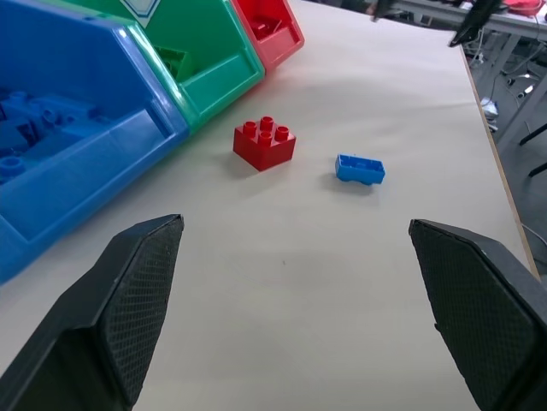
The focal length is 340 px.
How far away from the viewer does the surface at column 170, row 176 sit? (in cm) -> 20.7
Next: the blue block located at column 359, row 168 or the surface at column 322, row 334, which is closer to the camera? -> surface at column 322, row 334
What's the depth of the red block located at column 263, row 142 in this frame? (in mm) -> 216
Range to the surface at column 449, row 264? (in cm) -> 8.1
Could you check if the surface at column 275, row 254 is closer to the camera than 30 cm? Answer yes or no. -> yes
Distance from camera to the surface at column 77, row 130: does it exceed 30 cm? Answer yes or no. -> no
